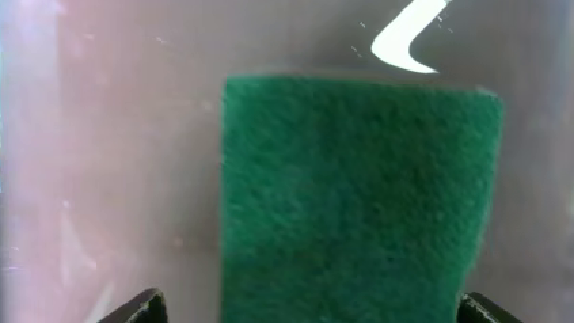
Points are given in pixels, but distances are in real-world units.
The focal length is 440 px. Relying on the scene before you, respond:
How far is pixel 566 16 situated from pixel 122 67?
0.368ft

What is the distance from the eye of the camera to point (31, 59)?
121 millimetres

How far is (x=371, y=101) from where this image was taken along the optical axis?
8.5 cm

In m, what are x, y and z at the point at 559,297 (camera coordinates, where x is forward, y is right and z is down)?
(0.111, 0.071, 0.035)

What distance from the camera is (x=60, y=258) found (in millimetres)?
128

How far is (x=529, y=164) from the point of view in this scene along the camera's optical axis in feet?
0.352

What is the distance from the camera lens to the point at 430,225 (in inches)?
3.42

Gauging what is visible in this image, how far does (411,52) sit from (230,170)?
5.5cm

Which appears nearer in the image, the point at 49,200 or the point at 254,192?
the point at 254,192

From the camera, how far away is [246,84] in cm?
8.7

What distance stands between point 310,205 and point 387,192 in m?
0.016

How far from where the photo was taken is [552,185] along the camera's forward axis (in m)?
0.107

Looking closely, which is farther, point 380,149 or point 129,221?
point 129,221

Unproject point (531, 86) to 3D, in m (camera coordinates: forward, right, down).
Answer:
(0.105, 0.060, -0.019)

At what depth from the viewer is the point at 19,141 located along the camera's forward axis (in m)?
0.125

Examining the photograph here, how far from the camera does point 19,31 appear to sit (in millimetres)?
120

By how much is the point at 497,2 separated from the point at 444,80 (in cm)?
2.2

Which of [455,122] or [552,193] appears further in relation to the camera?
[552,193]

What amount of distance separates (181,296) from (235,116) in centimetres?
6.2

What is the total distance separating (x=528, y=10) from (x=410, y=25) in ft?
0.093

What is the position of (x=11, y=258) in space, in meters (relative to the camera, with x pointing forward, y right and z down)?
(0.130, -0.079, 0.028)
